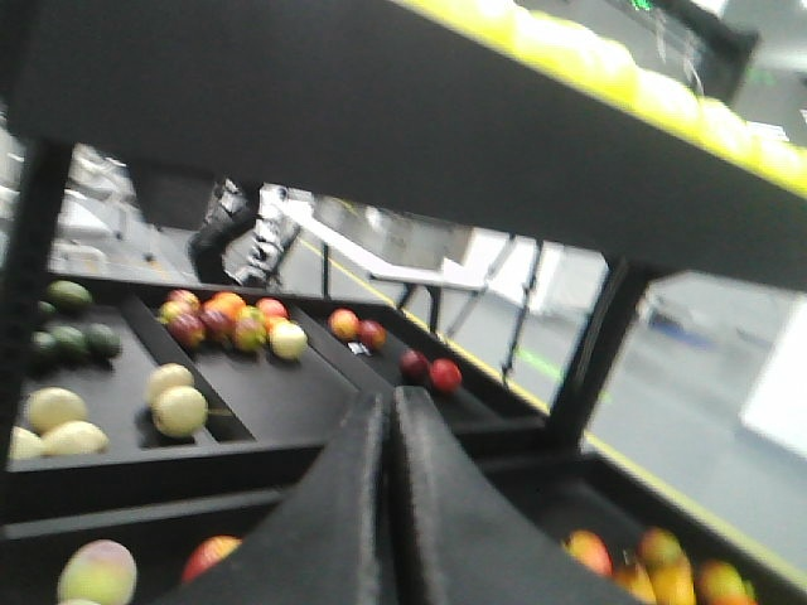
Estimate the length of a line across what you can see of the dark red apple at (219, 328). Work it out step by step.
Real size ≈ 7.5 cm
Edges: (211, 309), (225, 341)
Size in the image = √((225 − 211)² + (341 − 309)²) = 35 px
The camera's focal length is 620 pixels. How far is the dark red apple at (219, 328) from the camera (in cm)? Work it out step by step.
Distance = focal length × real size / size in the image = 620 × 7.5 / 35 = 132.9 cm
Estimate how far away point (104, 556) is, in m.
0.662
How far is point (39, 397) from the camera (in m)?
0.898
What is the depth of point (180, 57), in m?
0.262
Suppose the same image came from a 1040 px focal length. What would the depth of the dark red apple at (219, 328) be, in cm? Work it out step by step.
Distance = focal length × real size / size in the image = 1040 × 7.5 / 35 = 222.9 cm
